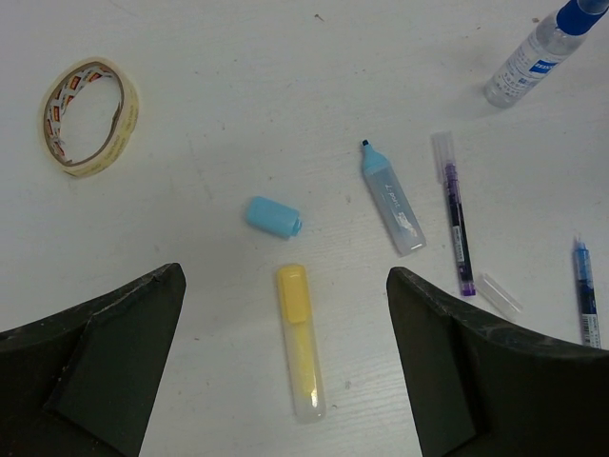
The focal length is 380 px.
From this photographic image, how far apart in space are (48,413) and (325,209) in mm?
264

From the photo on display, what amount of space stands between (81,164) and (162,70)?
4.40 inches

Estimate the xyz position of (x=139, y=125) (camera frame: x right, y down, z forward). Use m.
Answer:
(-0.141, -0.095, 0.332)

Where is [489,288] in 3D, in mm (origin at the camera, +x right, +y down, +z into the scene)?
(159, 47, 307)

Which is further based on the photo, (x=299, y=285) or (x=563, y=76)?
(x=563, y=76)

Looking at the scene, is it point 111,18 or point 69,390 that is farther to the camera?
point 111,18

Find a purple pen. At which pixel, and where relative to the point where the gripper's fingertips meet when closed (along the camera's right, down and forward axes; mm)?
[457, 228], offset (138, -19, 160)

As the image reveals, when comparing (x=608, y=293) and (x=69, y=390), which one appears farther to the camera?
(x=608, y=293)

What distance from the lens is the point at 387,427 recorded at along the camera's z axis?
0.29 metres

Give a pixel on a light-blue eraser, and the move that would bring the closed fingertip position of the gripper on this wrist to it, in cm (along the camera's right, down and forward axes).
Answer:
[273, 216], offset (-1.4, -2.9, 15.1)

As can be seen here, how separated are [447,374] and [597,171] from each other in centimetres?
33.9

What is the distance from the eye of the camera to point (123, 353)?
3.96 inches

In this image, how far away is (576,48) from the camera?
0.26 metres

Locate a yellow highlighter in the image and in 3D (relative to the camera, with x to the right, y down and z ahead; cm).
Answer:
[301,343], at (0.3, 8.6, 29.0)

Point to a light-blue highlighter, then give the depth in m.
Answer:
(392, 200), 0.307 m

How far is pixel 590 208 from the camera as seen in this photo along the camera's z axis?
0.32 metres

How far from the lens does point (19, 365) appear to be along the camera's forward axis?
64 millimetres

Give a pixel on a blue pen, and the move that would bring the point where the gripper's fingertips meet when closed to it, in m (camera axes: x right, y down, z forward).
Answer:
(585, 295), offset (0.241, 0.035, 0.152)

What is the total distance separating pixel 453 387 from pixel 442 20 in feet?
1.21

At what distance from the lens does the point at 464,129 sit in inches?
13.04

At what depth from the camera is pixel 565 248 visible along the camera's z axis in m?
0.31

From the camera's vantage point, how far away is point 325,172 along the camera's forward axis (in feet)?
1.06
